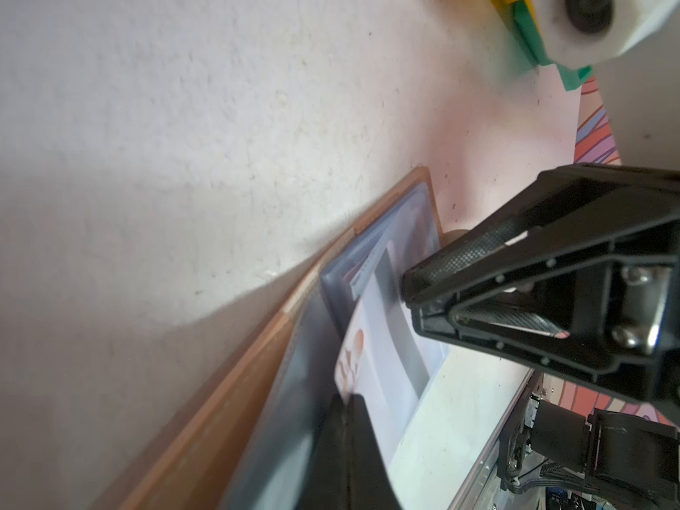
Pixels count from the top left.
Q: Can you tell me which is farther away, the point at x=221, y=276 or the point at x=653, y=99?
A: The point at x=653, y=99 sits farther back.
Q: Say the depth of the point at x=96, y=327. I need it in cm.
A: That's 5.6 centimetres.
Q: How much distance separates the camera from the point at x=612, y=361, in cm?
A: Approximately 10.1 centimetres.
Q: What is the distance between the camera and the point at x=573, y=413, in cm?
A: 35.6 centimetres from the camera.
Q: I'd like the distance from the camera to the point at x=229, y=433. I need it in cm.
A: The camera is 8.1 centimetres from the point at x=229, y=433.
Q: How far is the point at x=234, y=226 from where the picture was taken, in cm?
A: I'd say 7.1 centimetres.
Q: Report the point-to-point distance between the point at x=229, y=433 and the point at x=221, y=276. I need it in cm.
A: Approximately 4.3 centimetres.
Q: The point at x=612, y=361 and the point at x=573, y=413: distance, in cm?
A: My estimate is 35.6 centimetres.
